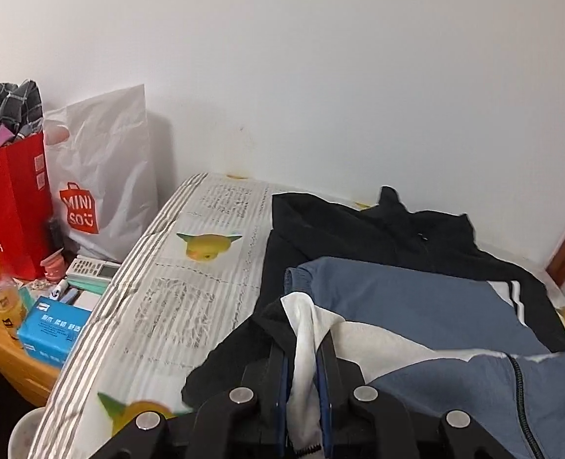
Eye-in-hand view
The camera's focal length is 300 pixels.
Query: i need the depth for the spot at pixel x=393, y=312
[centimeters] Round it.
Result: approximately 32 centimeters
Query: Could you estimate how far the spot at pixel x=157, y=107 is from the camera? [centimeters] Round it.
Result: approximately 49 centimeters
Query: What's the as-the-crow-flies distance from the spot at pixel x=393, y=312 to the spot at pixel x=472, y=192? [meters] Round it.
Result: approximately 0.37 meters
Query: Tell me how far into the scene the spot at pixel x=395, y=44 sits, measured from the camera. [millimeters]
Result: approximately 407 millimeters
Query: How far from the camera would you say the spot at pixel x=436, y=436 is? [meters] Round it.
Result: approximately 0.06 meters
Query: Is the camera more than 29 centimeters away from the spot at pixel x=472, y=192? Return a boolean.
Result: true
